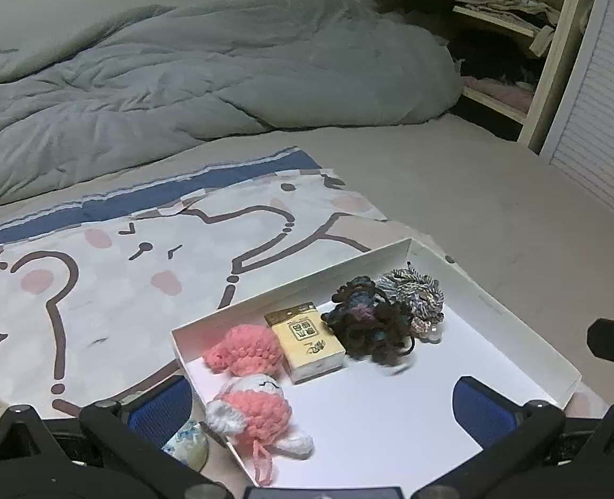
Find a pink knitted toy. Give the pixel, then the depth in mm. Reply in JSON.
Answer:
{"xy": [252, 386], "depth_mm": 287}

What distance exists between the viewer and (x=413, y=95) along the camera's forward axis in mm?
1001

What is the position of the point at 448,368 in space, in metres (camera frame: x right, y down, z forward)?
(0.148, 0.122, 0.382)

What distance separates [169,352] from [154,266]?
13.0 centimetres

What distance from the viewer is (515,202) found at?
75.2 centimetres

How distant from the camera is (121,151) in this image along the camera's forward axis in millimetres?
648

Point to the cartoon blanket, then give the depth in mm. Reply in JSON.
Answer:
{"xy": [85, 272], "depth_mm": 424}

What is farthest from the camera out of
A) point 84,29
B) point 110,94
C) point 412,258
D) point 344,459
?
point 84,29

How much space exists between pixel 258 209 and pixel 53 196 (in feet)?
1.188

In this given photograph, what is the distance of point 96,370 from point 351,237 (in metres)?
0.355

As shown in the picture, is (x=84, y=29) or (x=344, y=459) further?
(x=84, y=29)

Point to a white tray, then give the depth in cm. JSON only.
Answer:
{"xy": [525, 335], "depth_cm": 37.6}

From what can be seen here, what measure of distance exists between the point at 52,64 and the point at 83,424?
0.999 m

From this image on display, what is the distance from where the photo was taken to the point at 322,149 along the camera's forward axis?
2.623ft

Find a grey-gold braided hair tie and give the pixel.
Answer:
[414, 295]

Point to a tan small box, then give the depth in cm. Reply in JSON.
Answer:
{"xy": [310, 341], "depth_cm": 36.0}

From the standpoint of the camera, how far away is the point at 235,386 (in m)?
0.291

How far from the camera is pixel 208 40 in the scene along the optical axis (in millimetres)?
887

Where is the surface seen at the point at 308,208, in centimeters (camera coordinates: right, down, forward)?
(0.2, -6.0, 57.9)

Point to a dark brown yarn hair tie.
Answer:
(371, 319)

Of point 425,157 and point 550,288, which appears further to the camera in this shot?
point 425,157

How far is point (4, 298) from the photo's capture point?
364 millimetres

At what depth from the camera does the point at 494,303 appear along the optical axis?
40.5 cm
